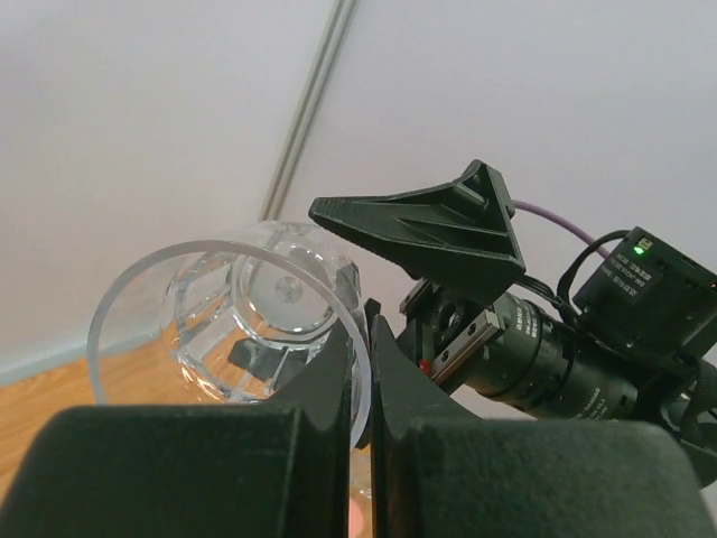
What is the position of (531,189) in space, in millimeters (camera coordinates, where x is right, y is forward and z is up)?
(261, 688, 130)

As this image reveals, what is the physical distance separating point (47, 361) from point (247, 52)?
541 millimetres

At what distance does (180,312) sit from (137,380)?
0.087 feet

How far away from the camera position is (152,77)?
0.546m

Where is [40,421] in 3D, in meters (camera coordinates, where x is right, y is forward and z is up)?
(-0.412, 0.546, -0.189)

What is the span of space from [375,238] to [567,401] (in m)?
0.149

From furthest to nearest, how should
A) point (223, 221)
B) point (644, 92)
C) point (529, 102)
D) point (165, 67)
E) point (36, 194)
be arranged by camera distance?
point (223, 221) > point (529, 102) > point (644, 92) > point (165, 67) > point (36, 194)

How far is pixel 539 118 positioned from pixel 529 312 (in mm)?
532

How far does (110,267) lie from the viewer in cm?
65.1

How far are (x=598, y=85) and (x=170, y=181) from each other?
0.642 meters

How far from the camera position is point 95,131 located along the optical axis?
1.718 feet

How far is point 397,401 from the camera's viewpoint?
0.263 feet

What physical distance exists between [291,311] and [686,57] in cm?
65.8

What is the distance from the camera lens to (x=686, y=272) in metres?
0.204

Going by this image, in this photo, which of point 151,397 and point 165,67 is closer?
point 151,397

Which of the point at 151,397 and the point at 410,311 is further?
the point at 410,311

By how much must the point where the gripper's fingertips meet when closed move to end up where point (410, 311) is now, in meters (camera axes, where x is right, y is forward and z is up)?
(0.029, 0.122, -0.003)

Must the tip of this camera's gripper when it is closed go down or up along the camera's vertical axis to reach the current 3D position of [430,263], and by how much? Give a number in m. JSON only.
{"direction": "up", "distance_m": 0.023}

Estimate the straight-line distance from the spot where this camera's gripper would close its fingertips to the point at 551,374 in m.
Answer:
0.124

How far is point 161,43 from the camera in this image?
0.532m

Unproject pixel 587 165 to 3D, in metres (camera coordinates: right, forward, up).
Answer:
(0.329, 0.644, 0.159)

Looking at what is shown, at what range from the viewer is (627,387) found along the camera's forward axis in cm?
23.6

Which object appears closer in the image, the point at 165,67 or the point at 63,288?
the point at 165,67

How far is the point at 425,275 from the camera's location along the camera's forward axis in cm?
16.0

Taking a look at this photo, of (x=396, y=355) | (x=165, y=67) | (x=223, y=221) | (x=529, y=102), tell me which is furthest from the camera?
(x=223, y=221)

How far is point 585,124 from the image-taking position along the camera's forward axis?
63.4 centimetres

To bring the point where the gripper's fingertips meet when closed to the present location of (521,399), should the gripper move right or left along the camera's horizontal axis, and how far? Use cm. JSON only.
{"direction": "right", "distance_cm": 8.2}
